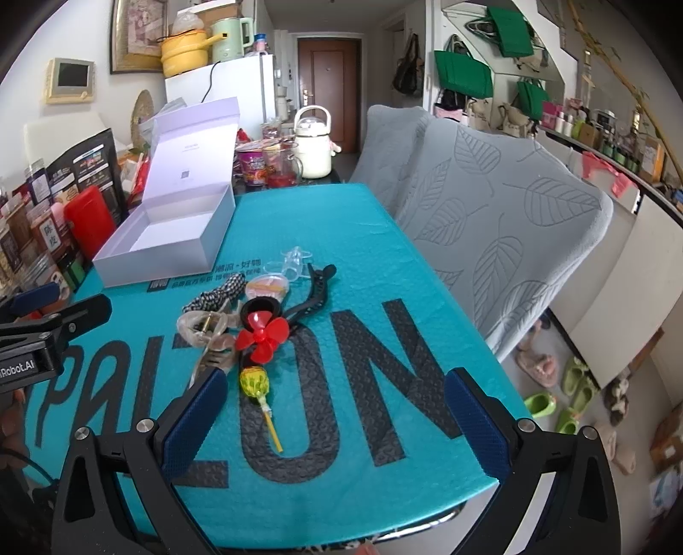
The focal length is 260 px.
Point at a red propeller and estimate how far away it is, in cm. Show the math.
Position in the image: (269, 334)
Endpoints: (251, 359), (271, 319)
Size in pixels = sqrt((271 - 251)^2 + (359 - 319)^2) = 45 px
Actual size ≈ 4.2 cm
Depth = focal length * actual size / size in pixels = 260 * 4.2 / 45 = 24.3 cm
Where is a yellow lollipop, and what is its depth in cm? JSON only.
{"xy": [255, 382], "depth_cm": 20.2}
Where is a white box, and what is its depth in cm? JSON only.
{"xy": [174, 234], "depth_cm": 43.4}
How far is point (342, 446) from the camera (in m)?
0.181
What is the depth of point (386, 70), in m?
2.257
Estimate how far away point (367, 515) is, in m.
0.137
